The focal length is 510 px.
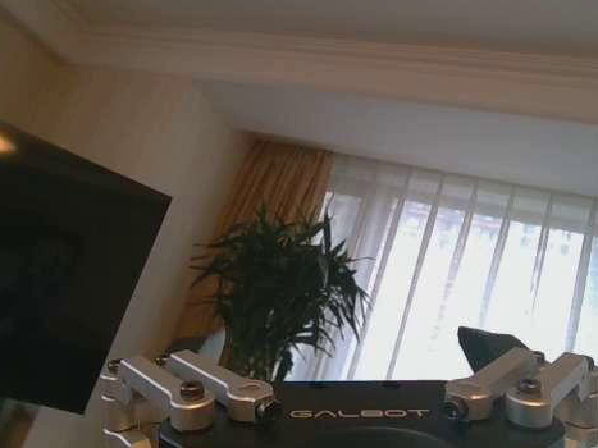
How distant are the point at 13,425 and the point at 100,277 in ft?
2.409

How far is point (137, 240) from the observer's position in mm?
2103

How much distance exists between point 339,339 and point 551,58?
1644 millimetres

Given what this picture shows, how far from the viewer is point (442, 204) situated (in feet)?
8.914

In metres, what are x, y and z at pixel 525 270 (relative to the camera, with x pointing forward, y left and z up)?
(2.460, -1.124, -0.231)

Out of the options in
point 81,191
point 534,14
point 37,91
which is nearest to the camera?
point 534,14

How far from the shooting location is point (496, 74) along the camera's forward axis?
6.148 ft

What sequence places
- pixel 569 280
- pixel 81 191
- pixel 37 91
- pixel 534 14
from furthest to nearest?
pixel 37 91 > pixel 569 280 > pixel 81 191 > pixel 534 14

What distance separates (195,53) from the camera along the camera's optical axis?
2431 millimetres

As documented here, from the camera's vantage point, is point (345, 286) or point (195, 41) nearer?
point (345, 286)

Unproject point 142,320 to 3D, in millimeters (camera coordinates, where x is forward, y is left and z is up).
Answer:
(2543, 777, -481)

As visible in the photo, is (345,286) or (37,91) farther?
(37,91)

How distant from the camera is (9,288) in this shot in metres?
1.825

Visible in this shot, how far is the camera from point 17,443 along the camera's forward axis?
6.768 feet

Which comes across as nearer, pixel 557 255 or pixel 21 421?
pixel 21 421

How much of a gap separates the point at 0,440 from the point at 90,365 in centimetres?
52.4

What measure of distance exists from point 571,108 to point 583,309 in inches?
41.87

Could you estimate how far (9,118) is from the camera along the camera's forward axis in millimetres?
2545

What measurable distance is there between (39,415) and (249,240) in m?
1.122

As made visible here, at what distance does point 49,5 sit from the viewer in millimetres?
2494

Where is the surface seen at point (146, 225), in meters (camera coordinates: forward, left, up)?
(2.126, 0.633, -0.007)

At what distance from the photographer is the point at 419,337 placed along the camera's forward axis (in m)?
2.513

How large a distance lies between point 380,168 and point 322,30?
998 mm
